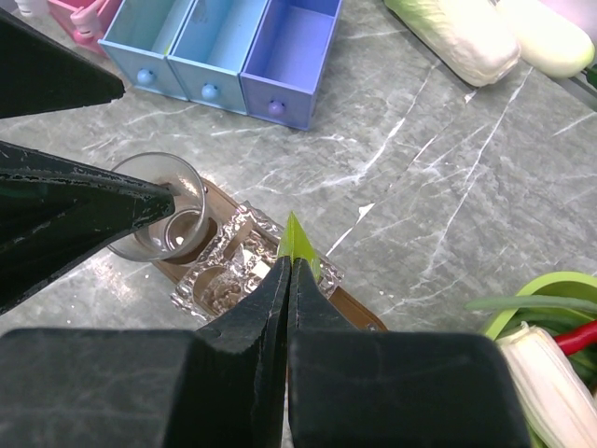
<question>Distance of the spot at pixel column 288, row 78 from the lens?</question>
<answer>0.440 metres</answer>
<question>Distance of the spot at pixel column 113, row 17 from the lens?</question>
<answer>0.398 metres</answer>
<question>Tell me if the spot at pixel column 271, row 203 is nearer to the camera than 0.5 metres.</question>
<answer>yes</answer>
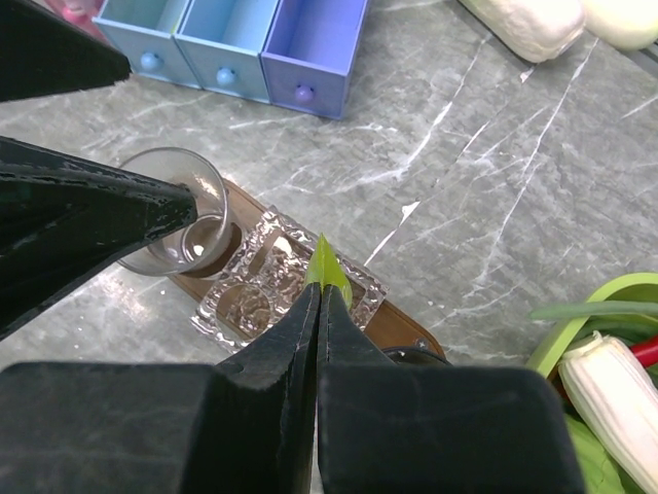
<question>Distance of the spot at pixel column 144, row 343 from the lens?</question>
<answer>0.365 metres</answer>
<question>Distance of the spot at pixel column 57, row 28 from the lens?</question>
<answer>0.155 metres</answer>
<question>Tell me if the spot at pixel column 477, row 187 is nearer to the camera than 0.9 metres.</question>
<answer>yes</answer>
